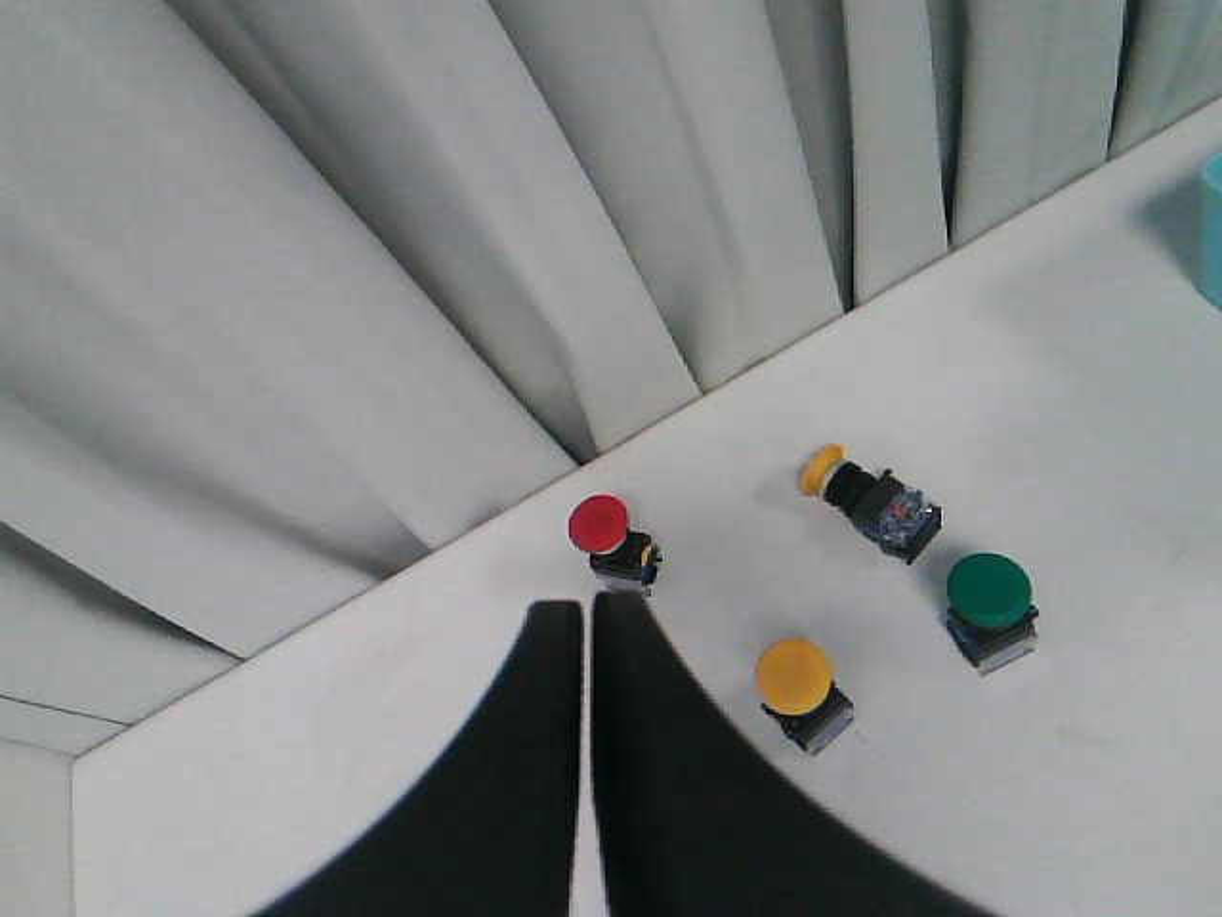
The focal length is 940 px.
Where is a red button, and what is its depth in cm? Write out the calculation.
Location: (600, 516)
Endpoints: (569, 524), (627, 524)
Apparent span = 627 - 569 = 58 px
Physical span: about 3.6 cm
Distance = focal length * physical span / apparent span = 940 * 3.6 / 58 = 58.3 cm
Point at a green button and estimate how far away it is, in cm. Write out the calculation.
Location: (986, 583)
Endpoints: (989, 554), (989, 629)
Apparent span = 629 - 554 = 75 px
Physical span: about 3.7 cm
Distance = focal length * physical span / apparent span = 940 * 3.7 / 75 = 46.4 cm
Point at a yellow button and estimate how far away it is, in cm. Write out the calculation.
Location: (791, 669)
Endpoints: (794, 639), (794, 715)
Apparent span = 715 - 639 = 76 px
Physical span: about 3.8 cm
Distance = focal length * physical span / apparent span = 940 * 3.8 / 76 = 47.0 cm
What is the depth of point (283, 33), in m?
0.395
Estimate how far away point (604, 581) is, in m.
0.617
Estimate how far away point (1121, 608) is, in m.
0.509
